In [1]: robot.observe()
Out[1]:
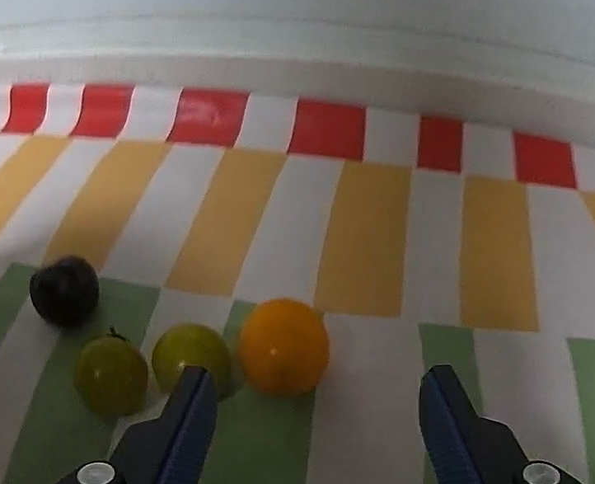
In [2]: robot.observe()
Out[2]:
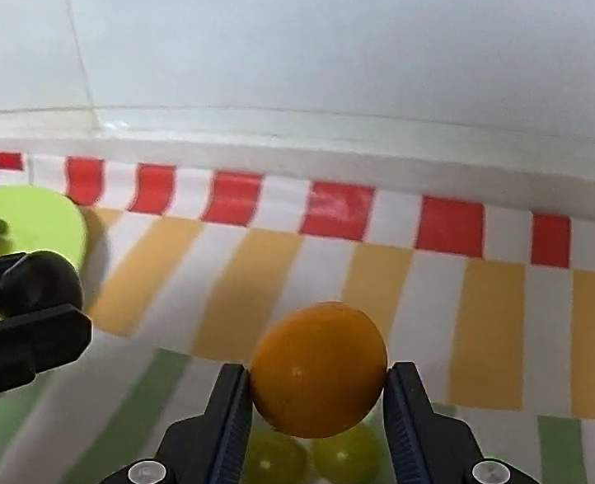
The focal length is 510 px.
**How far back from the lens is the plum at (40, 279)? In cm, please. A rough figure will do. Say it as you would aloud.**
Fifteen centimetres

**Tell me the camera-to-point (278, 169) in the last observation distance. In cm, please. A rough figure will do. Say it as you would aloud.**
Thirty-five centimetres

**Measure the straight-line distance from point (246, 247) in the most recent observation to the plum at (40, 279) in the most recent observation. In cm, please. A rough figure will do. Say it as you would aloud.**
Eighteen centimetres

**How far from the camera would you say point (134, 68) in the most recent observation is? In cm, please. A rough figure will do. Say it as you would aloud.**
Thirty-four centimetres

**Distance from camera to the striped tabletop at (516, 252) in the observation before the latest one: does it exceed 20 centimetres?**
Yes

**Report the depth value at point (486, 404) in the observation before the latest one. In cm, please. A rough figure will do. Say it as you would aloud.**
Eighteen centimetres

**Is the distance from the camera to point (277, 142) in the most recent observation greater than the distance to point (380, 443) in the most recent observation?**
Yes

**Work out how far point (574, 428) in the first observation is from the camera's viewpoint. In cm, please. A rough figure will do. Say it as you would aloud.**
Seventeen centimetres

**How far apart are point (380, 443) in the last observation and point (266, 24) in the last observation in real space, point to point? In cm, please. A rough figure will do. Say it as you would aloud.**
Twenty-five centimetres

